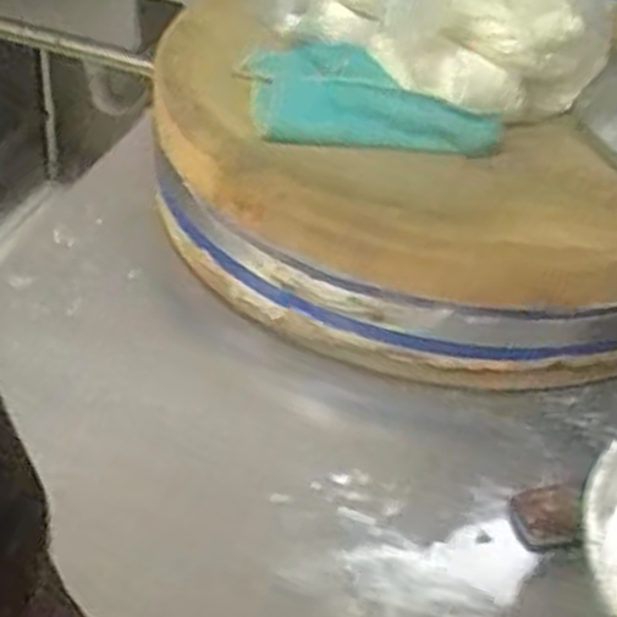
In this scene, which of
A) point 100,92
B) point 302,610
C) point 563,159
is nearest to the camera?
point 302,610

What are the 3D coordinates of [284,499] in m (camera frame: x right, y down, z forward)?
(-0.015, 0.111, 0.570)

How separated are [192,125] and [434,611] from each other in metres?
0.34

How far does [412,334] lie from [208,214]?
159 millimetres

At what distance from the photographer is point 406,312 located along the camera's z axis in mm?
605

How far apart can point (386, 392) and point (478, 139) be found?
0.594 feet

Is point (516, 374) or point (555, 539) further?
point (516, 374)

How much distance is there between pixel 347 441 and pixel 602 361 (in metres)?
0.17

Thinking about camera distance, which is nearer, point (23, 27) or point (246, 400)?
point (246, 400)

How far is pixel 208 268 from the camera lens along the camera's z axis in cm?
68.4

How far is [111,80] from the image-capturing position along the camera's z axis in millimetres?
1649

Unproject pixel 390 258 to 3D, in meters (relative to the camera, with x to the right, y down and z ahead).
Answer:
(0.050, -0.031, 0.591)

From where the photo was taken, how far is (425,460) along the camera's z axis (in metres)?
0.62

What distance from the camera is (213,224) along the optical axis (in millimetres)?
652

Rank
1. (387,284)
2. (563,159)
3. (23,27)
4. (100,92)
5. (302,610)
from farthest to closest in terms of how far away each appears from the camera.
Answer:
(100,92) → (23,27) → (563,159) → (387,284) → (302,610)

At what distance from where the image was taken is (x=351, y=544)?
55.3 centimetres

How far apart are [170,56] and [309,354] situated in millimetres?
263

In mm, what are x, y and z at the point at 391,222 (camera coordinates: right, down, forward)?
(51, -53, 597)

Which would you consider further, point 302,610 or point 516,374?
point 516,374

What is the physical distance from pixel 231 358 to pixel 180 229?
10.5 centimetres

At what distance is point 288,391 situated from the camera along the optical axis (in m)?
0.66

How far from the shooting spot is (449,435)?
64.2 centimetres

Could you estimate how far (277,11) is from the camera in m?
0.73
